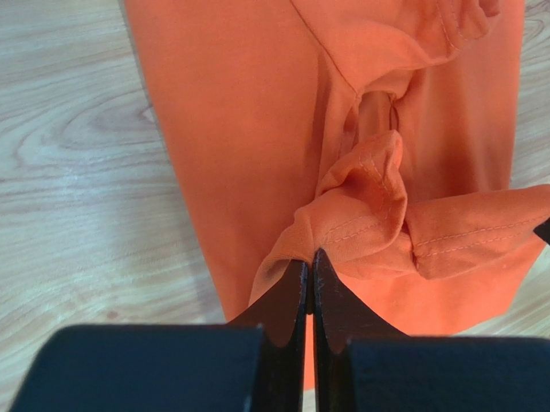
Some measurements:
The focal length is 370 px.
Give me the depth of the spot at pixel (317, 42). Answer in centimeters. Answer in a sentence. The camera is separated from the spot at pixel (317, 42) by 18.9 centimetres.
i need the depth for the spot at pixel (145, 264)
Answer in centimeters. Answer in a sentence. The photo places the spot at pixel (145, 264) at a depth of 20.7 centimetres.
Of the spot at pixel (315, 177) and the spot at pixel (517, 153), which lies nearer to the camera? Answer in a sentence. Measured from the camera, the closer of the spot at pixel (315, 177) and the spot at pixel (517, 153) is the spot at pixel (315, 177).
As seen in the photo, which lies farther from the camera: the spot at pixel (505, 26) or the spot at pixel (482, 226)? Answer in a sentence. Looking at the spot at pixel (505, 26) and the spot at pixel (482, 226), the one further back is the spot at pixel (505, 26).
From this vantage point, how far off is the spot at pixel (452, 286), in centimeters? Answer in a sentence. From the lens, the spot at pixel (452, 286) is about 24.4 centimetres away.
